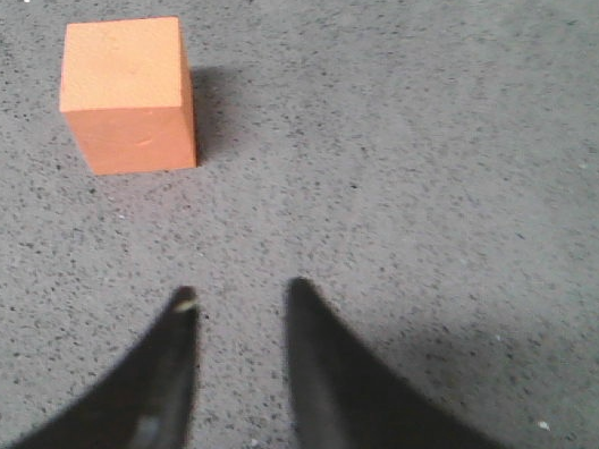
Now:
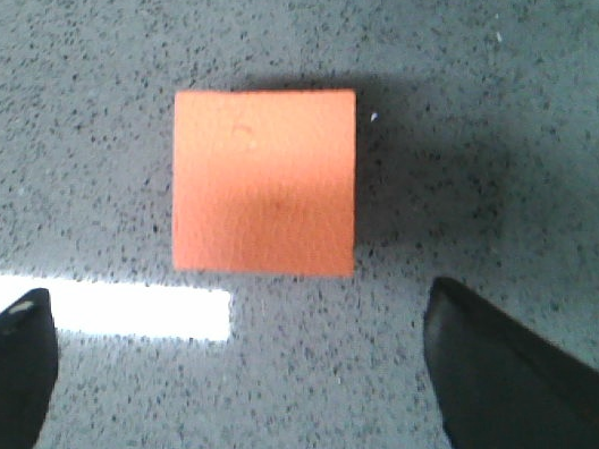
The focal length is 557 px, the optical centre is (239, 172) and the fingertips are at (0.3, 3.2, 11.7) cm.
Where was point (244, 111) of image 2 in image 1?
[110, 29]
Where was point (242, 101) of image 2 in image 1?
[108, 25]
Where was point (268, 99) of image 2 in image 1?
[125, 22]
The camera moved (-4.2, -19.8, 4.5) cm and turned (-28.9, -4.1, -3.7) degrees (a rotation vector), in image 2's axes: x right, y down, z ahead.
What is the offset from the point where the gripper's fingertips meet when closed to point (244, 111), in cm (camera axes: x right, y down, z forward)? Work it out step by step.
Same point in image 1: (110, 29)
Lens distortion: small
Corrected for the turn = (110, 29) rotated by (28.9, 4.1, 3.7) degrees = (140, -357)
Disparity in y = -357 - 111 = -468 px
Pixels from centre = -357 - 172 = -529 px
Depth = (focal length × move down - pixels from centre × move ahead) / disparity = (557 × (-19.8) - (-529) × 4.5) / (-468) = (-11028.6 - (-2380.5)) / (-468) = -8648.1 / (-468) = 18.5 cm
Right of the camera = (x - centre x) × depth / focal length = (244 - 239) × 18.5 / 557 = 0.2 cm
Down from the camera = (y - centre y) × depth / focal length = (111 - 172) × 18.5 / 557 = -2.0 cm
From the fingertips = (right, down, depth) - fingertips = (0.2, -2.0, 18.5) - (0.3, 3.2, 11.7) = (-0.1, -5.2, 6.8) cm
Between the fingers? no
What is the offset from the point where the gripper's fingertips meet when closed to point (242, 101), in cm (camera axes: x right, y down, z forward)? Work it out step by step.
Same point in image 1: (108, 25)
Lens distortion: small
Corrected for the turn = (108, 25) rotated by (28.9, 4.1, 3.7) degrees = (137, -364)
Disparity in y = -364 - 101 = -465 px
Pixels from centre = -364 - 172 = -536 px
Depth = (focal length × move down - pixels from centre × move ahead) / disparity = (557 × (-19.8) - (-536) × 4.5) / (-465) = (-11028.6 - (-2412)) / (-465) = -8616.6 / (-465) = 18.5 cm
Right of the camera = (x - centre x) × depth / focal length = (242 - 239) × 18.5 / 557 = 0.1 cm
Down from the camera = (y - centre y) × depth / focal length = (101 - 172) × 18.5 / 557 = -2.4 cm
From the fingertips = (right, down, depth) - fingertips = (0.1, -2.4, 18.5) - (0.3, 3.2, 11.7) = (-0.2, -5.6, 6.8) cm
Between the fingers? no
